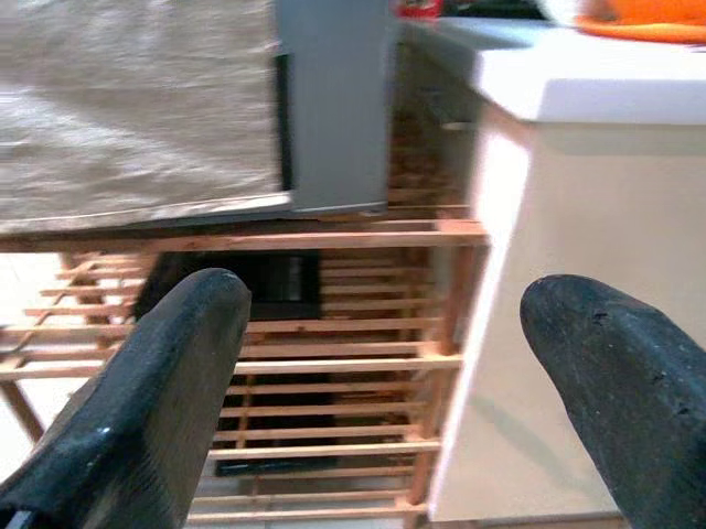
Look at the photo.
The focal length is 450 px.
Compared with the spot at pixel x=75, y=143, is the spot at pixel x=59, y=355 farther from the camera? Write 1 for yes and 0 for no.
1

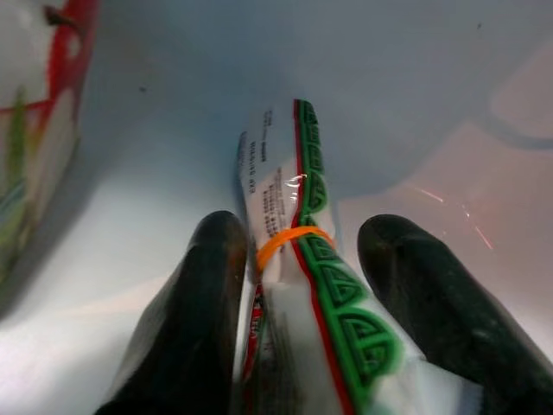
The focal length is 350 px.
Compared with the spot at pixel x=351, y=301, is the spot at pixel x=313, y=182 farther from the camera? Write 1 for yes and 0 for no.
1

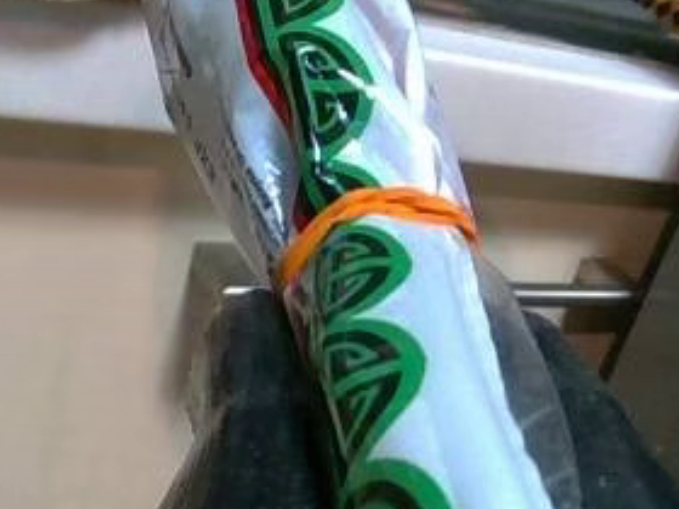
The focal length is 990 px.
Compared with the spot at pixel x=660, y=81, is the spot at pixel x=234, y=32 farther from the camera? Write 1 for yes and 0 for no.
0

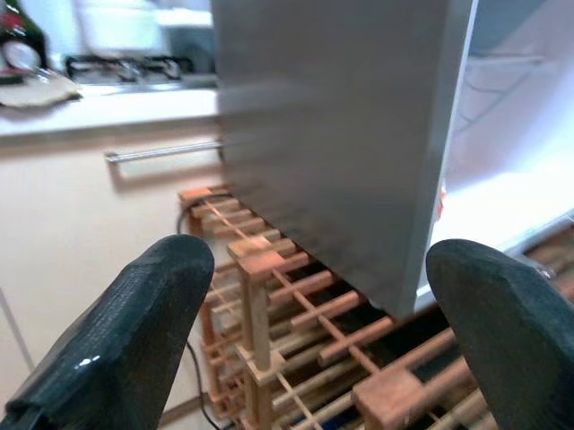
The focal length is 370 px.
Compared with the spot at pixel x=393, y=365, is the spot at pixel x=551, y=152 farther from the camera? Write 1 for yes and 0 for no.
1

